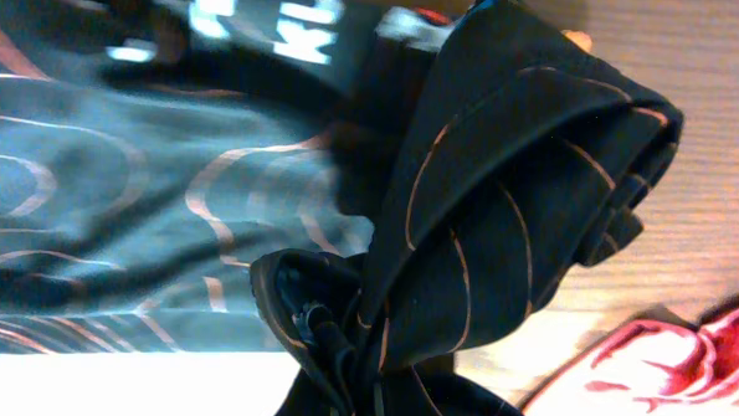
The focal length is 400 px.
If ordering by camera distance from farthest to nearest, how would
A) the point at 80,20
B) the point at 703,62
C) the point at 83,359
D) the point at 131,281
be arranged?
the point at 83,359, the point at 131,281, the point at 703,62, the point at 80,20

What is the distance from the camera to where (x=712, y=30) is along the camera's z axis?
151mm

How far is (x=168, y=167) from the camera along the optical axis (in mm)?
155

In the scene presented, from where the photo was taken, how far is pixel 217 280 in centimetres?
18.5

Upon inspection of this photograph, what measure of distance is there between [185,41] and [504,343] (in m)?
0.220

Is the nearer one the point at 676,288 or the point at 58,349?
the point at 58,349

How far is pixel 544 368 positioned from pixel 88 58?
0.281 m

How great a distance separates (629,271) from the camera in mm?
215

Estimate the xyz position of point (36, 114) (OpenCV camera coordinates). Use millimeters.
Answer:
(-119, -33, 139)

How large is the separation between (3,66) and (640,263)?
11.26 inches

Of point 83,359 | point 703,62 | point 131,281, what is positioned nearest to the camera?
point 703,62

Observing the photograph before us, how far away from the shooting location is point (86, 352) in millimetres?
202

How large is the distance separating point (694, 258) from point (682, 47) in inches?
4.69

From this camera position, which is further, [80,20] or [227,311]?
[227,311]

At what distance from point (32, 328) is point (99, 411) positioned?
81 mm

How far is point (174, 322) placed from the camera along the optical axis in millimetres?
197

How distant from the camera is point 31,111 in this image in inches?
5.43

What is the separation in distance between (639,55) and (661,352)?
0.178 meters

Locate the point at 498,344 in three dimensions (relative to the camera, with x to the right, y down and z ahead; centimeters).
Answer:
(7.5, 8.0, 23.7)

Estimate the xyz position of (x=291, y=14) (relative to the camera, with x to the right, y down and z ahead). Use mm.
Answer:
(-26, -64, 132)

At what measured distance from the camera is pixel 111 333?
0.196 metres

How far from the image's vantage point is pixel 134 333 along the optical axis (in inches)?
7.77

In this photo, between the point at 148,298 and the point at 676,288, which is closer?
the point at 148,298
